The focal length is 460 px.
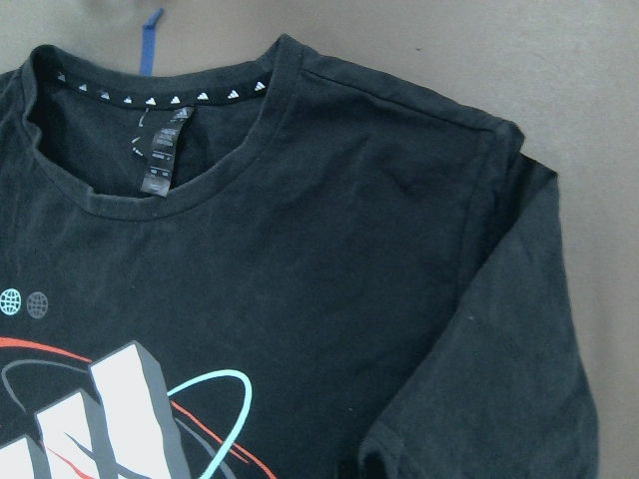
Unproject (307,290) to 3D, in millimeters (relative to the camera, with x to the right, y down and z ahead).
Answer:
(-8, 31, 267)

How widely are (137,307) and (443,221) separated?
19.3 cm

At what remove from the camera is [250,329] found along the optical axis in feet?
0.890

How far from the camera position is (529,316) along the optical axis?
0.228 metres

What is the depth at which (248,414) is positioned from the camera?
0.265 m

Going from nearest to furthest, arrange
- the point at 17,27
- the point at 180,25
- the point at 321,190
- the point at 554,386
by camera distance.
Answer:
the point at 554,386, the point at 321,190, the point at 180,25, the point at 17,27

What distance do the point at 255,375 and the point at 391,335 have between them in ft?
0.271

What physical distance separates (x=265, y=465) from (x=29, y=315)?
0.605 feet

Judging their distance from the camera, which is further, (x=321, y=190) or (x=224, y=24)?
(x=224, y=24)

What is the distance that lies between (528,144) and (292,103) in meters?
0.139

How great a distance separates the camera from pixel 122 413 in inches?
11.11

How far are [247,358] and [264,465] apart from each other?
60mm

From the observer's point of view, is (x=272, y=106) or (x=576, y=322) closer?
(x=576, y=322)

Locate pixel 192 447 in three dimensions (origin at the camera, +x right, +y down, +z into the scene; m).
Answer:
(-0.075, 0.123, 0.270)

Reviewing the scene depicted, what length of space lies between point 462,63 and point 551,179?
0.282ft

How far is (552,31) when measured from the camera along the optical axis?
264 mm

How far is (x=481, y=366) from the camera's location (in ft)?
0.698

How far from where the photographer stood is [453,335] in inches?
8.46

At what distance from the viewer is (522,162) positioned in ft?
0.819

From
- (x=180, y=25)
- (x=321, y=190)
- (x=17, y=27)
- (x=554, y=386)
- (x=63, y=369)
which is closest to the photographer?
(x=554, y=386)

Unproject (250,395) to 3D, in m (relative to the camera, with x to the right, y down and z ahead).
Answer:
(-0.041, 0.091, 0.266)

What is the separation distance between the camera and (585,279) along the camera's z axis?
9.58 inches

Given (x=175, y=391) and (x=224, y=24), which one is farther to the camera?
(x=224, y=24)
